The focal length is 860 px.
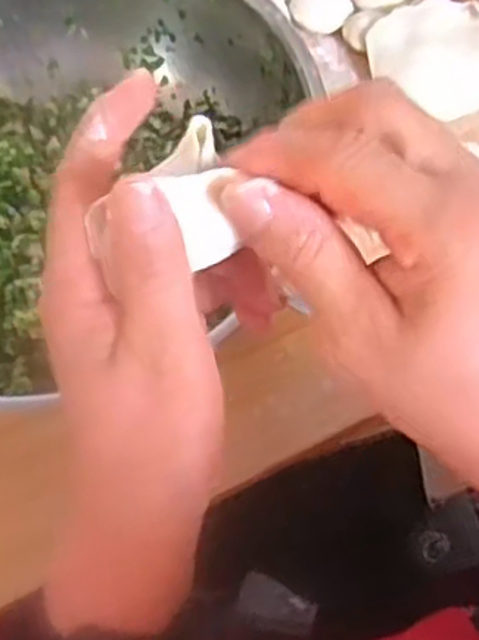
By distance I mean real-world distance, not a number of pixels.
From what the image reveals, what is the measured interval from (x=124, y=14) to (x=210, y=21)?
0.173 ft

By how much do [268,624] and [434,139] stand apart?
0.175 meters

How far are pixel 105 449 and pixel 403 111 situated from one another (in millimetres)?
137

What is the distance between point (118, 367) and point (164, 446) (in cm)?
2.9

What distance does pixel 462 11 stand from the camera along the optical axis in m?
0.552

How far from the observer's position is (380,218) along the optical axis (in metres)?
0.232

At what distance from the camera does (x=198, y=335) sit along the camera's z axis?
26.5 cm

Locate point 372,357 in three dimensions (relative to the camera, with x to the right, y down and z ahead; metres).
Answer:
(0.038, 0.011, 0.253)

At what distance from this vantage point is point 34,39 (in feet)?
1.731

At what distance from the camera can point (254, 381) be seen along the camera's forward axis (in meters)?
0.335

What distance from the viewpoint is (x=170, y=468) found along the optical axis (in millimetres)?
269

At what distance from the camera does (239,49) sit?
1.755ft

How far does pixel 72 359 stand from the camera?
264mm

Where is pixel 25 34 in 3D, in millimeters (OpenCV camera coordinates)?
(-132, -176, 525)

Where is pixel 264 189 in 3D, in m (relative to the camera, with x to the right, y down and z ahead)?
(0.007, -0.037, 0.245)

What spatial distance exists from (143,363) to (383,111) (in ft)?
0.340

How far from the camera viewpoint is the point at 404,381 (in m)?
0.251

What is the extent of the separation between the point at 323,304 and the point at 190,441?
2.35 inches
